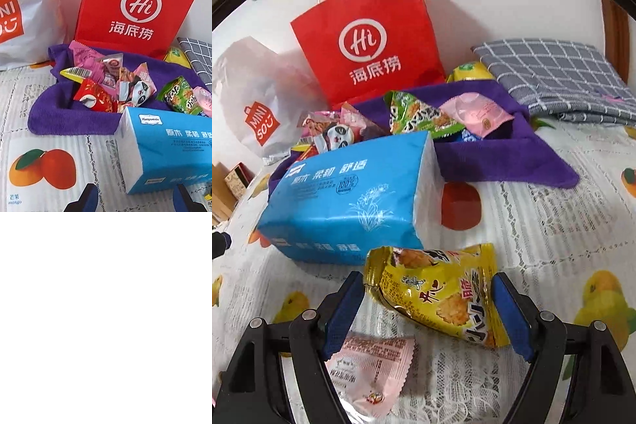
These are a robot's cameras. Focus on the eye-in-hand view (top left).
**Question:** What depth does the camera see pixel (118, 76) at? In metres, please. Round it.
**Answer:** 0.27

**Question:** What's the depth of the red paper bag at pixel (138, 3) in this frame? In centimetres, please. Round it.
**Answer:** 29

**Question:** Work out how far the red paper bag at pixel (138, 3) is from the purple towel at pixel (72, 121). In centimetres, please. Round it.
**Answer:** 26

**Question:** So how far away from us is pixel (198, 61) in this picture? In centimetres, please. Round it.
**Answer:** 41

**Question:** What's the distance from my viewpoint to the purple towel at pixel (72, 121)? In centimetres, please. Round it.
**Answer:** 21

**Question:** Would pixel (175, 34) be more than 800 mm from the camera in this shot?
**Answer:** no

